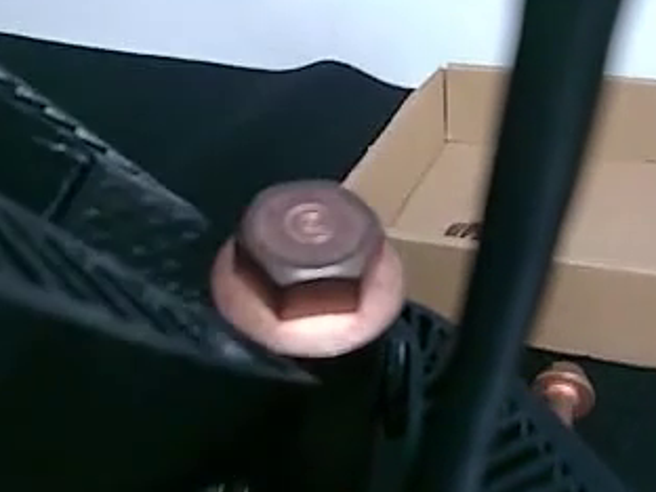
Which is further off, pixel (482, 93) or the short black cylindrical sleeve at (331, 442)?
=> pixel (482, 93)
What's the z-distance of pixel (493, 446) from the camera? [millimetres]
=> 97
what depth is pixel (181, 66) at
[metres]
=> 0.612
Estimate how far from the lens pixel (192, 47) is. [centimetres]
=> 60.0
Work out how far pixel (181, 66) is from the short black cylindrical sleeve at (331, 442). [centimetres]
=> 52.2
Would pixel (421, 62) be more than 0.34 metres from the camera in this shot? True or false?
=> true
